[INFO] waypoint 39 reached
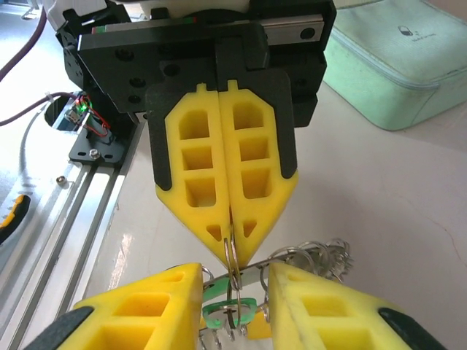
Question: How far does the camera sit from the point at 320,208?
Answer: ~36.0 centimetres.

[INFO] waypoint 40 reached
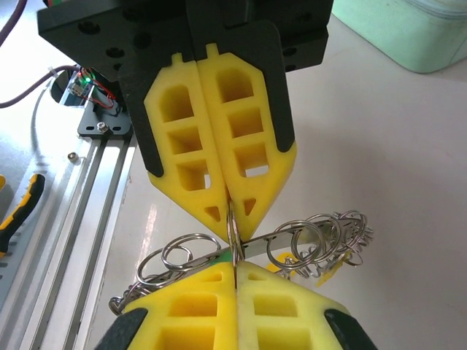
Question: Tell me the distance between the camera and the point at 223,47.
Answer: ~8.8 centimetres.

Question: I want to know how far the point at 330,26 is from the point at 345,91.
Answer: ~14.4 centimetres.

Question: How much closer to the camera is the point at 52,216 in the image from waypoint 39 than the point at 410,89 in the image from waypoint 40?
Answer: 6.1 centimetres.

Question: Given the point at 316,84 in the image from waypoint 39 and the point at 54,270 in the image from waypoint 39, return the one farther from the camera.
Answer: The point at 54,270 in the image from waypoint 39.

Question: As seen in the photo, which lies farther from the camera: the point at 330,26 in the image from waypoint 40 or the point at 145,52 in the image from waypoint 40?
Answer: The point at 330,26 in the image from waypoint 40.

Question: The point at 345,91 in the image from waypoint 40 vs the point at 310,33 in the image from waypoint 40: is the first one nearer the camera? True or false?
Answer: False.

